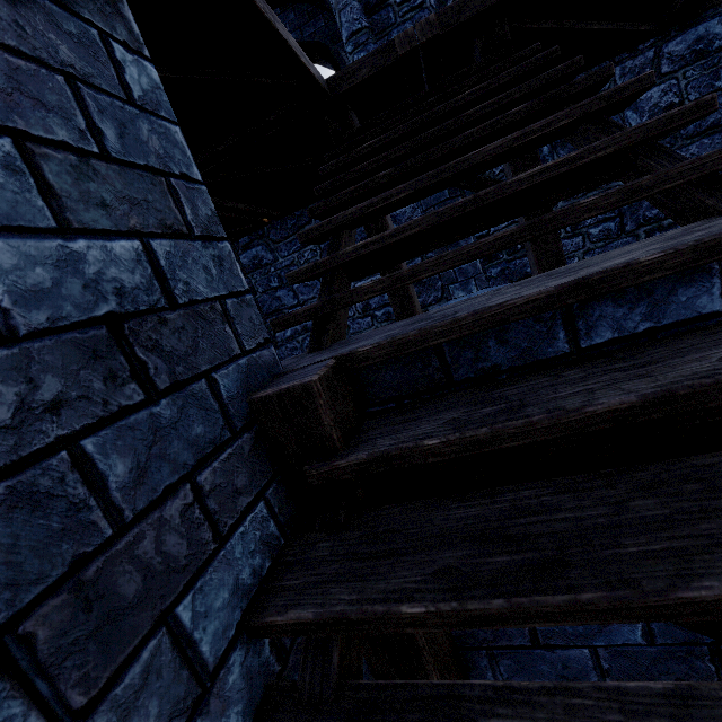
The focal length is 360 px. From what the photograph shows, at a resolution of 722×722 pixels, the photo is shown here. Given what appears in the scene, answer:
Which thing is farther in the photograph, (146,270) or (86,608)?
(146,270)

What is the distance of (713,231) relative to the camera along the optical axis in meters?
0.89

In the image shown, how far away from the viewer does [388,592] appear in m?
0.76

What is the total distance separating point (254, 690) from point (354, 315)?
6138 millimetres

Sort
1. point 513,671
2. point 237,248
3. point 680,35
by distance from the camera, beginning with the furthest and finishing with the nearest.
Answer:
point 237,248 → point 680,35 → point 513,671

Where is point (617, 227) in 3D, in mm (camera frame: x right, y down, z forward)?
(3813, -1986, 5363)

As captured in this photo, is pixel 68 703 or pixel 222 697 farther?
pixel 222 697

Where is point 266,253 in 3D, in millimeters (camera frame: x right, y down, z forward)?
(-1781, -2037, 6824)

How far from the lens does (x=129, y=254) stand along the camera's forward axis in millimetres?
846

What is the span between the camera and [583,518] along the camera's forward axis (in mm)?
758

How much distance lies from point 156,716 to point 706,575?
0.94 metres

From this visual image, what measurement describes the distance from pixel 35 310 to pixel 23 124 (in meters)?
0.39

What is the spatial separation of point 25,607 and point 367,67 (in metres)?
3.86

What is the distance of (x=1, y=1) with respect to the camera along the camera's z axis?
73cm

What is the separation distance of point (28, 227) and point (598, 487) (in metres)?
1.28

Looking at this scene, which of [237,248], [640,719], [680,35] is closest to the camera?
[640,719]

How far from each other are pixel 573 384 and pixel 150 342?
1.04m

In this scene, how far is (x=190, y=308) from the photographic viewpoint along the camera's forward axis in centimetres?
98

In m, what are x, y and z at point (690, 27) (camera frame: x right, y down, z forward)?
(4.18, -4.22, 4.57)

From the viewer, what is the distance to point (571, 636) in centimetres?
135

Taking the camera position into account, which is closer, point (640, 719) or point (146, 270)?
point (640, 719)

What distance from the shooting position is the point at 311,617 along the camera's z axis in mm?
778

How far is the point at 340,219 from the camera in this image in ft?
6.66
